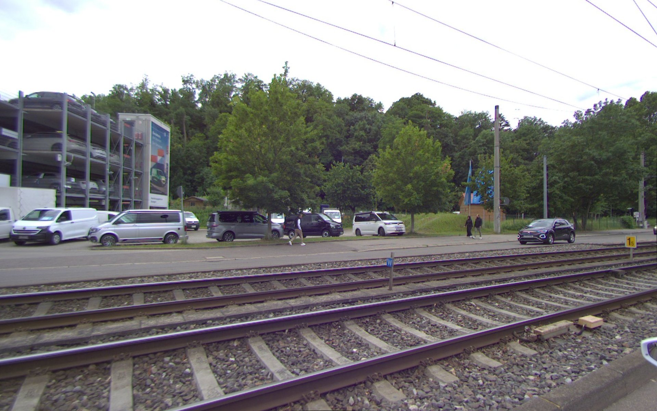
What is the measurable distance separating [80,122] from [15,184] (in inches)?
343

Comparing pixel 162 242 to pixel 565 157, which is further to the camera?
pixel 565 157

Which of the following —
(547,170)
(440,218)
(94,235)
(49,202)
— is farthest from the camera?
(547,170)

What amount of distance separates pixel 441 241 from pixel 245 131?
13.6m

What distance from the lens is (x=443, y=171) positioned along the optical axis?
81.7 ft

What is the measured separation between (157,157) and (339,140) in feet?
159

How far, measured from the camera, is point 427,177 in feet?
80.6

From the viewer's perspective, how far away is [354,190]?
147 feet

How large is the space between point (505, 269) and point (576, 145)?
36.4 meters

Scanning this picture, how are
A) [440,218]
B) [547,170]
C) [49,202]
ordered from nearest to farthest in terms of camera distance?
[49,202]
[440,218]
[547,170]

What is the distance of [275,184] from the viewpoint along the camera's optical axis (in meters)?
19.9

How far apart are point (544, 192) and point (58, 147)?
43293 mm

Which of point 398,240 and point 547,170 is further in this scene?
point 547,170

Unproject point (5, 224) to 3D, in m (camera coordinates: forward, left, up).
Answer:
(18.86, 18.19, -0.88)

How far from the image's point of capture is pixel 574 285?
7.18 m

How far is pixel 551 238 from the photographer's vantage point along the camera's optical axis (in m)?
20.2

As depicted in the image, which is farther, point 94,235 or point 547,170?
point 547,170

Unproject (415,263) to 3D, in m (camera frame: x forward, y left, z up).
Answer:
(9.79, -2.46, -1.55)

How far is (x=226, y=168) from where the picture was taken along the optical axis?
18546 millimetres

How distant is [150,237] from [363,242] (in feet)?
39.3

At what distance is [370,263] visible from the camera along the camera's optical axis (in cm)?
904

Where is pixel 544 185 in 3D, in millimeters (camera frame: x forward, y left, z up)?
(36401, -23035, 2366)

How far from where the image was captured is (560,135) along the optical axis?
38797mm
